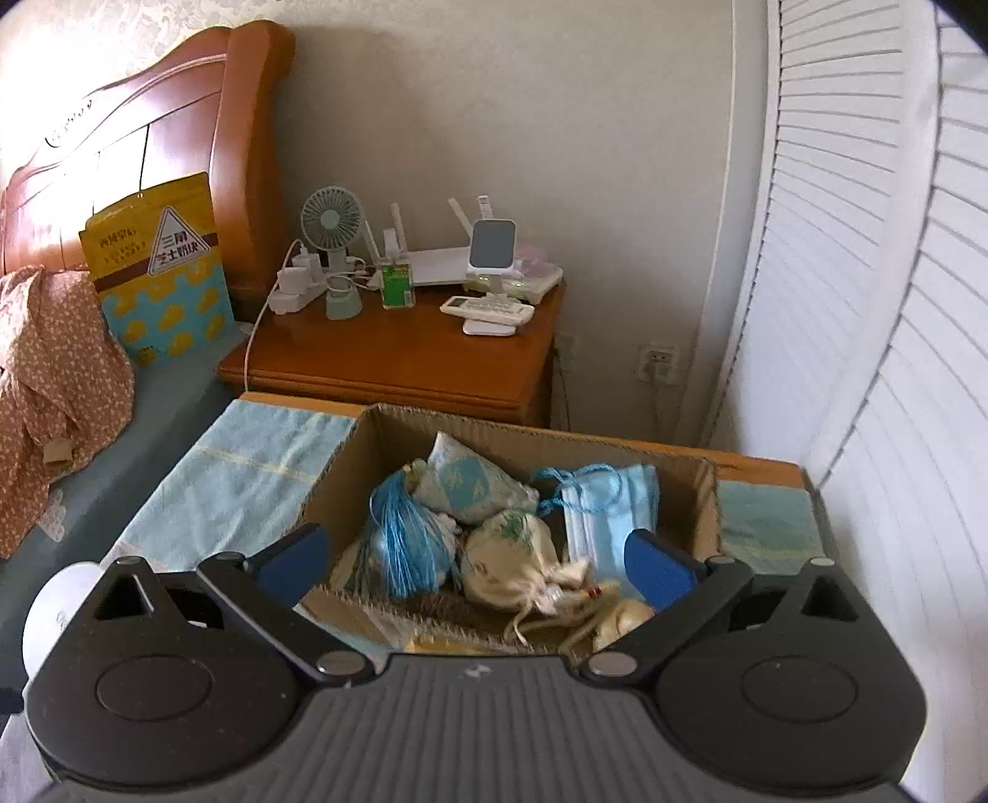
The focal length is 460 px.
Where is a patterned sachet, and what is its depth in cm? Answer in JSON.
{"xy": [467, 482], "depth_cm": 28.5}
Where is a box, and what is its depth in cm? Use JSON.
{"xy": [704, 495], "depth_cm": 24.3}
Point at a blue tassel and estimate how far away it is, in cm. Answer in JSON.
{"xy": [405, 538], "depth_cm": 23.9}
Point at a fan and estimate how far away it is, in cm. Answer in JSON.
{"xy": [331, 217], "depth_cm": 62.8}
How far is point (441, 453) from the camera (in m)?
0.29
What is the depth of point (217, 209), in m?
0.66
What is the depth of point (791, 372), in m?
0.48
